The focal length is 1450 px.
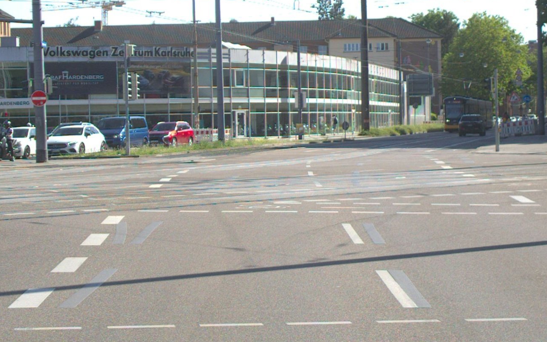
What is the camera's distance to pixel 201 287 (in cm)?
1379

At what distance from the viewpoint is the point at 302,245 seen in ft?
59.7

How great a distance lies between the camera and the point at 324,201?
2556 centimetres

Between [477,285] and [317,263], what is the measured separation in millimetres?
2448

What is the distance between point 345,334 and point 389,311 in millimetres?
1401

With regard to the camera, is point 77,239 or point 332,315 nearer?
point 332,315

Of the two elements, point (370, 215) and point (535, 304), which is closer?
point (535, 304)

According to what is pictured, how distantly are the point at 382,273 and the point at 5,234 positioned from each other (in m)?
6.40

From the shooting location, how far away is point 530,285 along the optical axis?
556 inches

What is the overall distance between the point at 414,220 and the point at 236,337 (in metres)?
11.6

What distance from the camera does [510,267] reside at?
1579 centimetres

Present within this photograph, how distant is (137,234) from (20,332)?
8584mm

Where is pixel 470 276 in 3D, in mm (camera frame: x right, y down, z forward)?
(2008, 1060, 14867)

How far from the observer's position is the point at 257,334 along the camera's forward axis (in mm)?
10807

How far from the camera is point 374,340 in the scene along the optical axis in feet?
34.8

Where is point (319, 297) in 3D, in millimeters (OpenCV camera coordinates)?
(412, 1125, 13048)

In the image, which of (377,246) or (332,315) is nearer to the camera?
(332,315)

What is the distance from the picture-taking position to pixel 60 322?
11.4m

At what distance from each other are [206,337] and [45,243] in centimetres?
795

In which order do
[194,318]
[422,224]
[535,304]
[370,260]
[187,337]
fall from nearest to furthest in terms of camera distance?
[187,337] < [194,318] < [535,304] < [370,260] < [422,224]

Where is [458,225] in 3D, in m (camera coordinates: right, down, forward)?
(2.65, 0.77, 20.93)

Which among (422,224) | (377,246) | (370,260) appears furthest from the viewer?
(422,224)

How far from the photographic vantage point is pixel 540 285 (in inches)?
556
